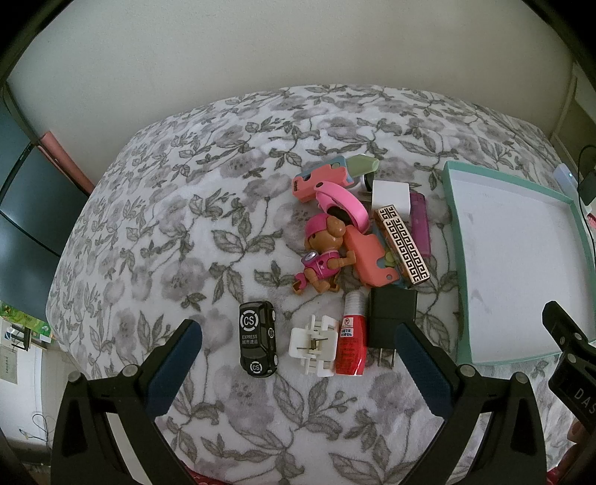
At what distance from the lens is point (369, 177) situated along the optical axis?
24.4 cm

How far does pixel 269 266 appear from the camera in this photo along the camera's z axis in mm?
243

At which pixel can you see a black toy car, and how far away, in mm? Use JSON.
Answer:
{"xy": [257, 337], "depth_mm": 187}

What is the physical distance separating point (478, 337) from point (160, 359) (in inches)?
9.84

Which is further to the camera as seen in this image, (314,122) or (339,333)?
(314,122)

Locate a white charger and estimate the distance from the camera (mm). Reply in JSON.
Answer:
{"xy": [390, 194], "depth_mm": 222}

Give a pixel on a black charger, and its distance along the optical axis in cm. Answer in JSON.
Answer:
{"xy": [390, 316], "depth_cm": 17.0}

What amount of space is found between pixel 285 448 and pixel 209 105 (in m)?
0.715

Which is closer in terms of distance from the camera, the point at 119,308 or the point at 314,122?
the point at 119,308

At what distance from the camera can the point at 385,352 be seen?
0.600 ft

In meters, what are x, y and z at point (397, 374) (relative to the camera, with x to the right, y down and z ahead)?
(0.089, 0.104, 0.171)

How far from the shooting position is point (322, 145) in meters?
0.310

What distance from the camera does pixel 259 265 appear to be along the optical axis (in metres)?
0.246

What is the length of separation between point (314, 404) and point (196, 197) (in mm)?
308

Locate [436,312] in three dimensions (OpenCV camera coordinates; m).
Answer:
(0.134, 0.054, 0.186)

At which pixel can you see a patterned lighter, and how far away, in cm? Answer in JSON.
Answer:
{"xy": [403, 248], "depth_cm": 18.6}

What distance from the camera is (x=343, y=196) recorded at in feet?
0.671

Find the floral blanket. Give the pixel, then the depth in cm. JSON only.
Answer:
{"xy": [168, 224], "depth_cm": 30.9}

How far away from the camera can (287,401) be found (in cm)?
18.0

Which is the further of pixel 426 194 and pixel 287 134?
pixel 287 134

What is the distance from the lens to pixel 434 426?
137mm

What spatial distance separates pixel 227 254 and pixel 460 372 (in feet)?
0.820

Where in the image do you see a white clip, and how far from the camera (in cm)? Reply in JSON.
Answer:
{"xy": [314, 344], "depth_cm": 16.1}
